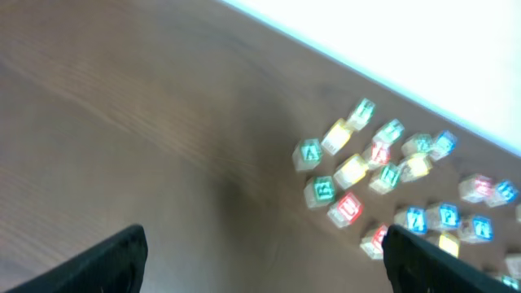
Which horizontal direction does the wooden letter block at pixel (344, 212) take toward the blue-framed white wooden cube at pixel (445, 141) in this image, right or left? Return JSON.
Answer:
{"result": "right"}
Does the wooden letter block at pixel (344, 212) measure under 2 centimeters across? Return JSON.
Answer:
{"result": false}
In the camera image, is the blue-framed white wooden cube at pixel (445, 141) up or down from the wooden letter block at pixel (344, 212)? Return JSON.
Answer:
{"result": "up"}
